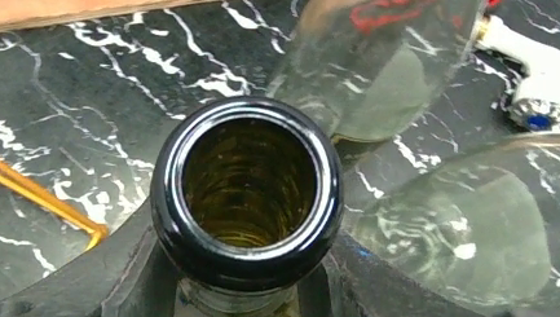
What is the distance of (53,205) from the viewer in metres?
0.36

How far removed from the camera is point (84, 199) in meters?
0.36

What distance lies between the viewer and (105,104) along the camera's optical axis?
0.39 metres

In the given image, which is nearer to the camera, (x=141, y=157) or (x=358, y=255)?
(x=358, y=255)

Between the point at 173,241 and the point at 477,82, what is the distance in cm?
40.8

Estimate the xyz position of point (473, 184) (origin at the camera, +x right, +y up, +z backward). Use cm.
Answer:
(8.4, -1.1, -24.8)

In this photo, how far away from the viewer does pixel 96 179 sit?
1.215ft

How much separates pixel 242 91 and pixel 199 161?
1.038 ft

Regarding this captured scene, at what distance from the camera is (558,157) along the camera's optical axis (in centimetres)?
21.5

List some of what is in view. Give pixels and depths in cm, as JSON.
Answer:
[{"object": "bottle", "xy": [246, 192], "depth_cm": 12.0}]

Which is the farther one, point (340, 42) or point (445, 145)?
point (445, 145)

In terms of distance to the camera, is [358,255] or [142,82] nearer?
[358,255]

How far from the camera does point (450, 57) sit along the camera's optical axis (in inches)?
9.59

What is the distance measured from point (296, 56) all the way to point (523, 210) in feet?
0.41

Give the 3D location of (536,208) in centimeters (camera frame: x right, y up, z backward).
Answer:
(9.8, -1.9, -22.0)

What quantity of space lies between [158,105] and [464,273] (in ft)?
0.77

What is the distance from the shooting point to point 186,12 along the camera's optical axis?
41.7cm

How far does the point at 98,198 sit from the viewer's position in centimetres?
36.7
